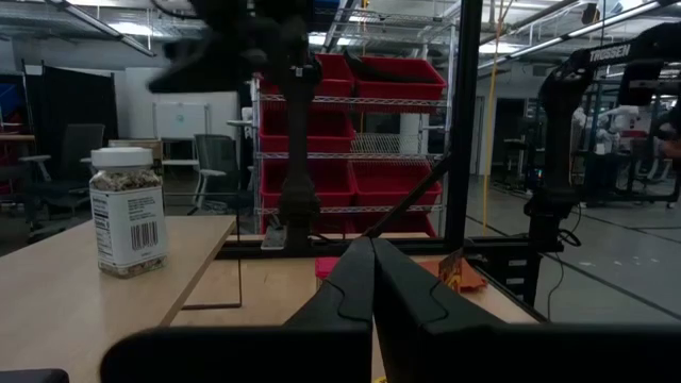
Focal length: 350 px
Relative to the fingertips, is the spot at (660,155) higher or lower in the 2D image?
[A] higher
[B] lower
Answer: [A] higher
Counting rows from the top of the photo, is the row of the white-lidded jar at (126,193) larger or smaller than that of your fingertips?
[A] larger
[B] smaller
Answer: [B] smaller
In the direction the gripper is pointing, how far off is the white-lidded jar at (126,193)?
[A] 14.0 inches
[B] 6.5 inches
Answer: [B] 6.5 inches
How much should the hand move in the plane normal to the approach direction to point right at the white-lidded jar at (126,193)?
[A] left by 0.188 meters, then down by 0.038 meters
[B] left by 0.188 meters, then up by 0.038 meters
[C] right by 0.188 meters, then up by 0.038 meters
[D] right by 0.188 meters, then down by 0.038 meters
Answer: [A] left by 0.188 meters, then down by 0.038 meters
